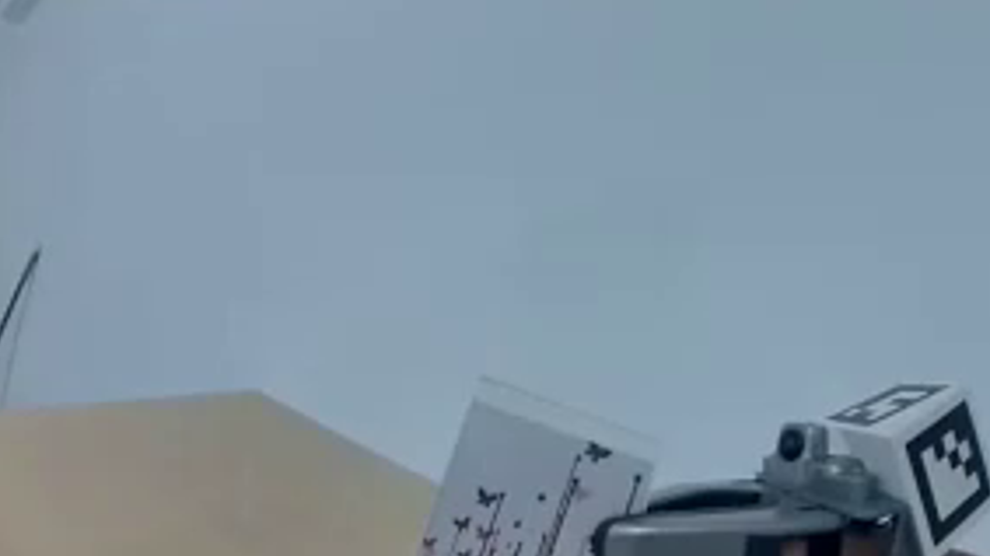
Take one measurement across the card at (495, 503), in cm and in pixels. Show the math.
Real span ≈ 6.5 cm
Endpoints: (442, 483), (589, 538)
Span in the image = sqrt((589 - 442)^2 + (538 - 483)^2) = 157 px
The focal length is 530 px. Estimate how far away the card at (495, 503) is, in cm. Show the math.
Distance from the camera = focal length * real span / span in the image = 530 * 6.5 / 157 = 21.9 cm
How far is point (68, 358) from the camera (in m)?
1.077
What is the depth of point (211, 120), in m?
0.974
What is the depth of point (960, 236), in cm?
66.1
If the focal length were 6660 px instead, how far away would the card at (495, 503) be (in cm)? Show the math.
Distance from the camera = focal length * real span / span in the image = 6660 * 6.5 / 157 = 275.7 cm
